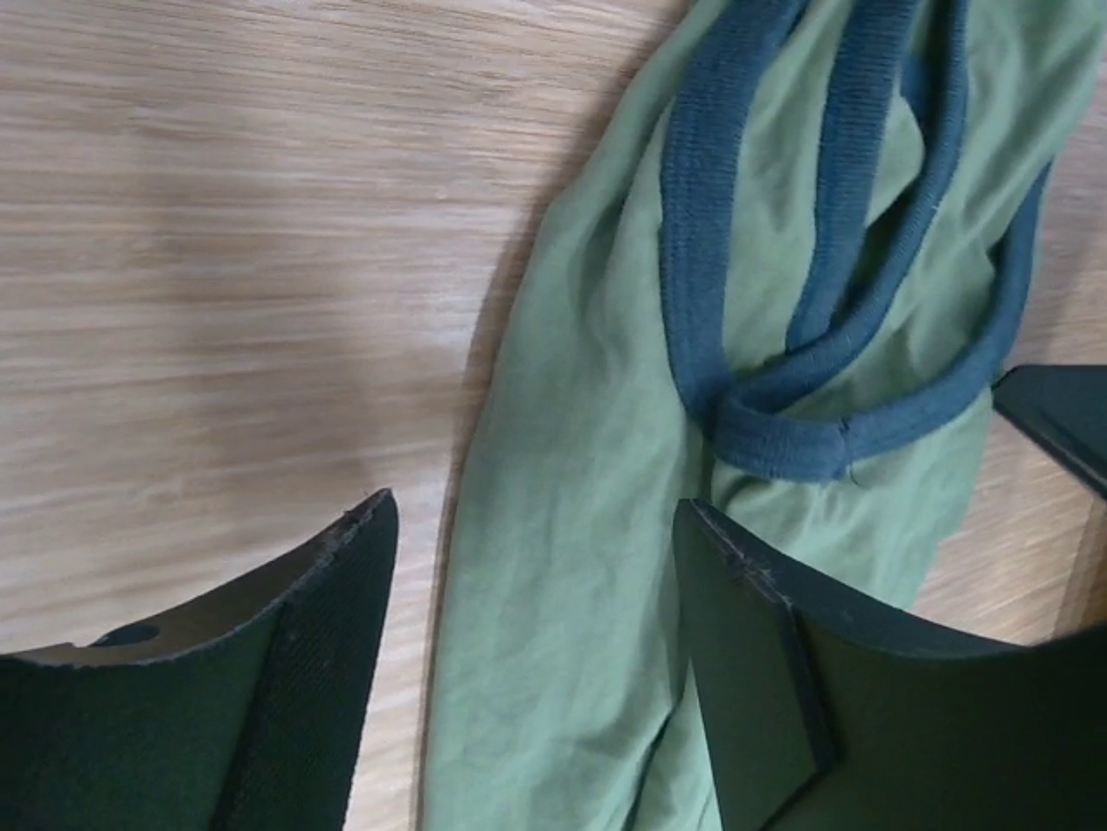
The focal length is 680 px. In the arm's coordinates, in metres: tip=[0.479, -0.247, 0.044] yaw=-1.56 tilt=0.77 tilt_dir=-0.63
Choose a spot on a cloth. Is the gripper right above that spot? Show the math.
Cloth: at (723, 310)
Where the gripper would land: (495, 471)
Offset right in the image ~ 0.057 m
Offset up in the image ~ 0.037 m
Image right, in the arm's axes = (cos(yaw), sin(yaw)) = (cos(-1.56), sin(-1.56)) = (0.011, -1.000)
Image up, in the arm's axes = (-sin(yaw), cos(yaw)) = (1.000, 0.011)
Move = offset right * image right + offset up * image up = 0.057 * (0.011, -1.000) + 0.037 * (1.000, 0.011) = (0.038, -0.057) m
Goal = tip + move = (0.479, -0.247) + (0.038, -0.057) = (0.517, -0.304) m
Distance to move = sqrt(0.038**2 + (-0.057)**2) = 0.069 m
Lined up (within 0.02 m)? 0.069 >= 0.02, so no
